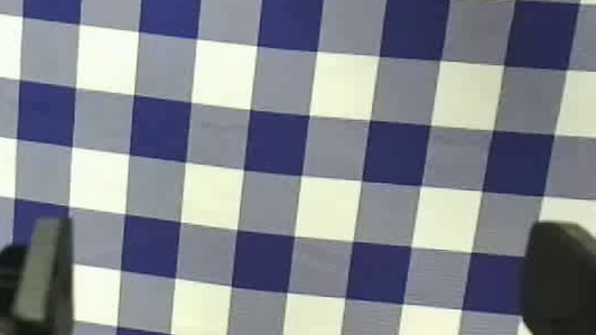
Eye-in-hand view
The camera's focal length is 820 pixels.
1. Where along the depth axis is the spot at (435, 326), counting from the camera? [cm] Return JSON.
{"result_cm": 61.5}
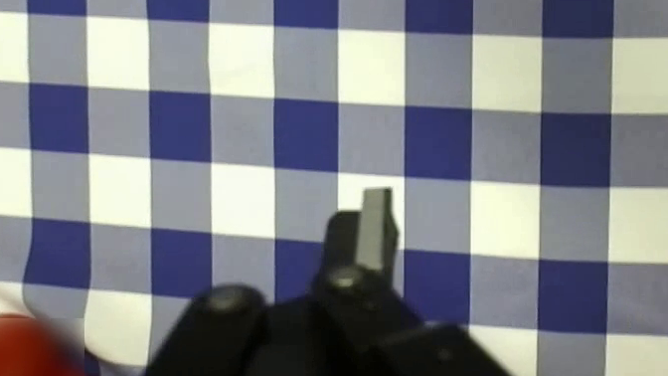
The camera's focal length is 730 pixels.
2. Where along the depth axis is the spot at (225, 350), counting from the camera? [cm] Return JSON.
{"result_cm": 10.6}
